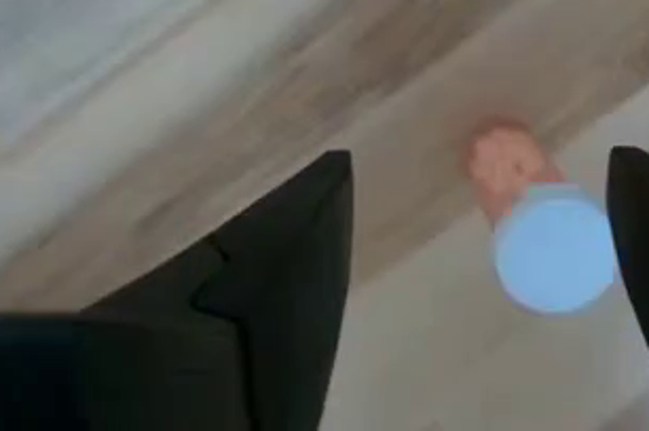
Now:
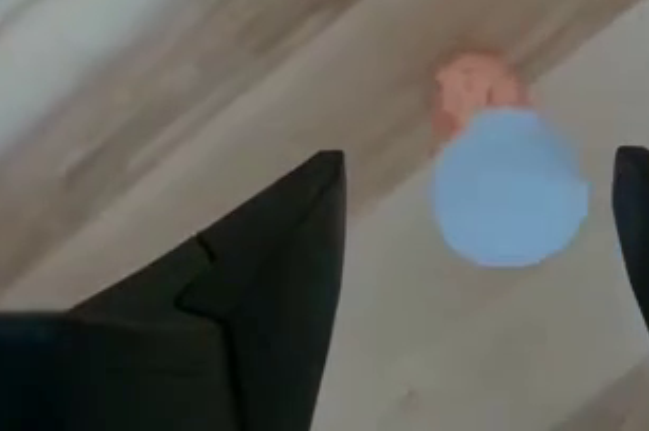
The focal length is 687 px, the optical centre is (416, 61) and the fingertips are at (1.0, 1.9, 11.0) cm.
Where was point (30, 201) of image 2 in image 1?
[107, 241]
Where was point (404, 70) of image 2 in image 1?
[447, 138]
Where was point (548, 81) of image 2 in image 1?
[570, 150]
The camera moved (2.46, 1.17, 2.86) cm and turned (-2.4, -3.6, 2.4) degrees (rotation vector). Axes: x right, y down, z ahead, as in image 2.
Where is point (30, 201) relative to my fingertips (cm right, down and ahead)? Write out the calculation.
In image 1: (107, 241)
Lens distortion: small
Without the rotation = (107, 241) rotated by (2.4, 3.6, -2.4) degrees = (167, 218)
Shift in x = 167 − 30 = 137 px
Pixels from centre = 167 − 416 = -249 px
Depth = (focal length × move right − pixels from centre × move ahead) ÷ shift = (687 × 2.46 − (-249) × 2.86) ÷ 137 = (1690.02 − (-712.14)) ÷ 137 = 2402.16 ÷ 137 = 17.5 cm
Right of the camera = (x − centre x) × depth ÷ focal length = (30 − 416) × 17.5 ÷ 687 = -9.8 cm
Down from the camera = (y − centre y) × depth ÷ focal length = (201 − 61) × 17.5 ÷ 687 = 3.6 cm
From the fingertips = (right, down, depth) − fingertips = (-9.8, 3.6, 17.5) − (1.0, 1.9, 11.0) = (-10.8, 1.7, 6.5) cm
Would the fingertips close on that exact spot? no
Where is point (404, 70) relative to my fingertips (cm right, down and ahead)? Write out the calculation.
In image 1: (447, 138)
Lens distortion: small
Without the rotation = (447, 138) rotated by (2.4, 3.6, -2.4) degrees = (493, 107)
Shift in x = 493 − 404 = 89 px
Pixels from centre = 493 − 416 = 77 px
Depth = (focal length × move right − pixels from centre × move ahead) ÷ shift = (687 × 2.46 − 77 × 2.86) ÷ 89 = (1690.02 − 220.22) ÷ 89 = 1469.8 ÷ 89 = 16.5 cm
Right of the camera = (x − centre x) × depth ÷ focal length = (404 − 416) × 16.5 ÷ 687 = -0.3 cm
Down from the camera = (y − centre y) × depth ÷ focal length = (70 − 61) × 16.5 ÷ 687 = 0.2 cm
From the fingertips = (right, down, depth) − fingertips = (-0.3, 0.2, 16.5) − (1.0, 1.9, 11.0) = (-1.3, -1.7, 5.5) cm
Would the fingertips close on that exact spot? no
